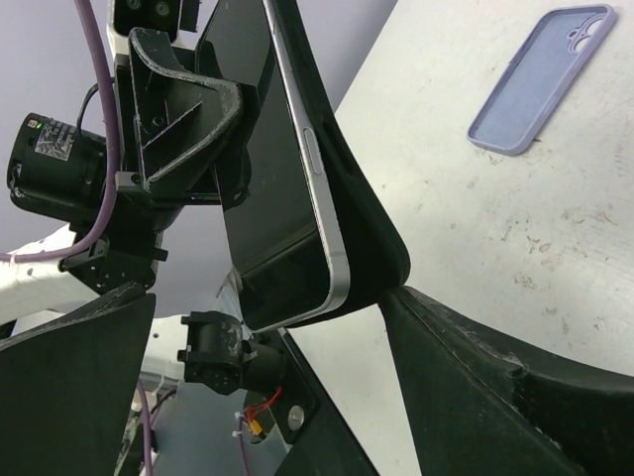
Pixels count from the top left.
[request] Measure the sideways offset of the phone seen at 280,217 from the jaws. Measure in inches.
[reply] 0.2 right
[request] What lateral offset do the fingertips have to make up to be aligned with the black case seen at 376,252 (inches)?
[reply] 1.4 right
[request] What is the projected distance from the fingertips to the black case seen at 376,252 along the approach direction (inches)? Leave out the unit.
[reply] 0.2
[request] Quick one: depth of the phone seen at 280,217 (inches)? Leave out the unit.
[reply] 6.2
